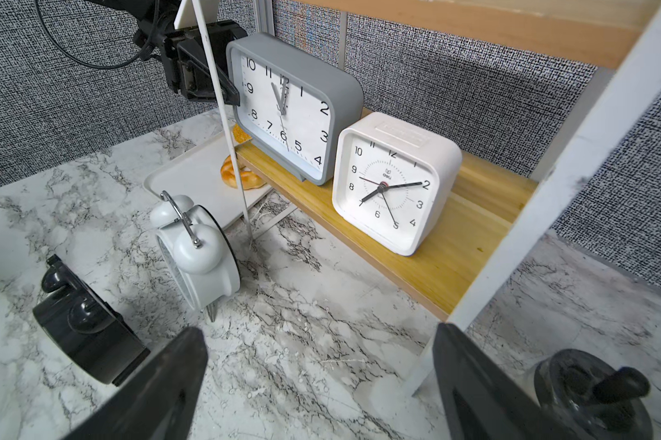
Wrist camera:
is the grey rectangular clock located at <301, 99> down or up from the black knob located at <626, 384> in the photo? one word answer up
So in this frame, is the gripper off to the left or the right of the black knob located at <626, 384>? left
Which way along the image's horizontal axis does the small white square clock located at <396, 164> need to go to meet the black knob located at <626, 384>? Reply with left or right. right
